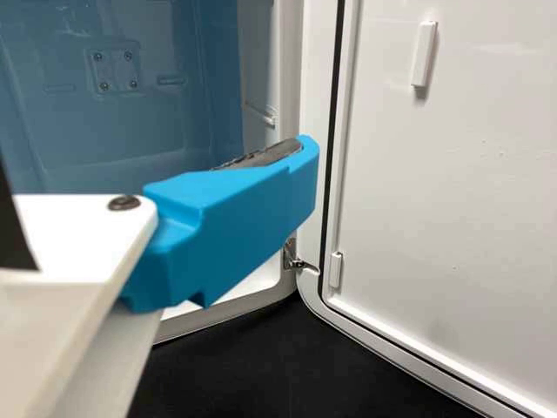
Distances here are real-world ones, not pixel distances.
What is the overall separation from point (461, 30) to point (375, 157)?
91mm

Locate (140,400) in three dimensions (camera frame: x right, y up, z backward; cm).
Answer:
(-10.7, -15.1, -30.3)

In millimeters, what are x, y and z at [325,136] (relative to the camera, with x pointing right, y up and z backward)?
(37, 55, -285)

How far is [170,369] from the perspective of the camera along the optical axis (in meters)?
0.325

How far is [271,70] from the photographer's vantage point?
0.282 meters

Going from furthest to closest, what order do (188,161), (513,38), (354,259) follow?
(188,161)
(354,259)
(513,38)

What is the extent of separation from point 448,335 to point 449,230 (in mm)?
85

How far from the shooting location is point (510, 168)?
216 mm

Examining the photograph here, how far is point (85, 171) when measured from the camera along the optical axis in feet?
1.413

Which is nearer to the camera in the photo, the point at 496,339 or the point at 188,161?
the point at 496,339

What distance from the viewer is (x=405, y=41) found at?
0.228 metres

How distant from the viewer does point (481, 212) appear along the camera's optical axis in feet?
0.769

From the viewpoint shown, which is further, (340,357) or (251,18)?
(340,357)

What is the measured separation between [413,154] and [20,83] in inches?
14.08

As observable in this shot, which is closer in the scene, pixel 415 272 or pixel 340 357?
pixel 415 272

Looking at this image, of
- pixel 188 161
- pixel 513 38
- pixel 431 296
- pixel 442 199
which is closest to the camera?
pixel 513 38

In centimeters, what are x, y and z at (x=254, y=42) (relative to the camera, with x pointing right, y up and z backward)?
(-1.6, 13.0, -29.4)

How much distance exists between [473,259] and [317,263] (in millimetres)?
129

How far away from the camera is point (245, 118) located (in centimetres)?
35.0

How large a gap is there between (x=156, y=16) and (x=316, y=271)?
295 millimetres

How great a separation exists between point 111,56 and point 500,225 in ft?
1.226

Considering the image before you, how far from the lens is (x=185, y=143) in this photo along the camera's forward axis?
18.09 inches

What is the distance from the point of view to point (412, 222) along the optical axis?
0.269 metres
